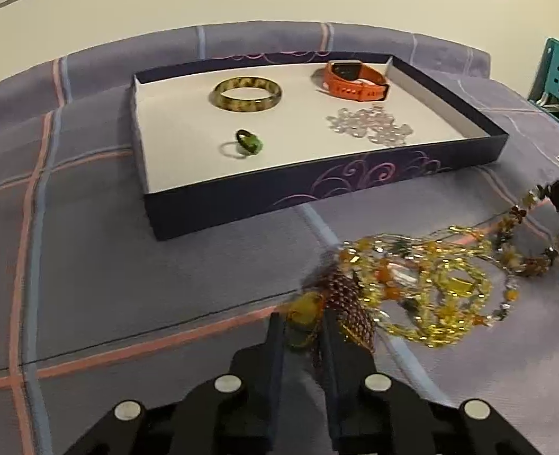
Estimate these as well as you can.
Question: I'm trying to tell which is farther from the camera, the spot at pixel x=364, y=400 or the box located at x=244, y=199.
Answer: The box located at x=244, y=199

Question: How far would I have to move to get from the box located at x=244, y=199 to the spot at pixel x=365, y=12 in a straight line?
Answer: Approximately 41 cm

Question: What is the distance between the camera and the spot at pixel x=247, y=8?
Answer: Approximately 34 cm

